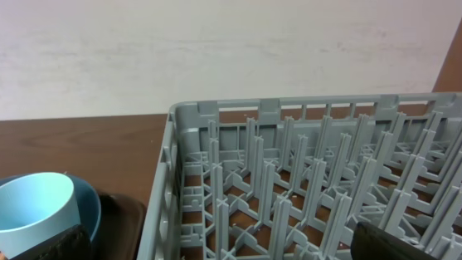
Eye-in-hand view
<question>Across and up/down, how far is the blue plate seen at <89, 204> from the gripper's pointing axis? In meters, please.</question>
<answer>It's 0.142 meters left and 0.111 meters down in the gripper's frame.</answer>
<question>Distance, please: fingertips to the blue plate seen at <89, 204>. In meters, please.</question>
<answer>I'd put it at 0.250 meters.</answer>
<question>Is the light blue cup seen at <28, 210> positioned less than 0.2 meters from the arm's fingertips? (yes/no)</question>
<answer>no</answer>
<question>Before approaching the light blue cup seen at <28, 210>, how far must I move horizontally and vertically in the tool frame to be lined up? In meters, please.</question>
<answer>Shift 0.189 meters left and 0.097 meters down.</answer>
